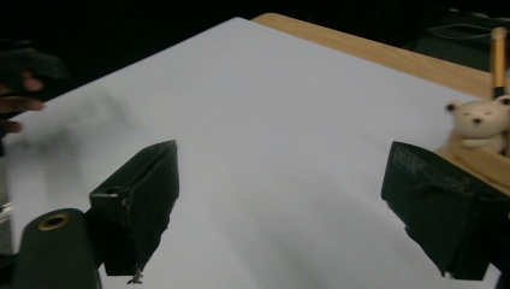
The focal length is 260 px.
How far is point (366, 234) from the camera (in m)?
0.22
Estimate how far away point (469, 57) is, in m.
1.43
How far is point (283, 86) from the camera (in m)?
0.40
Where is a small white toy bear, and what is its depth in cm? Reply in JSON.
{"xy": [480, 116], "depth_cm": 16.8}
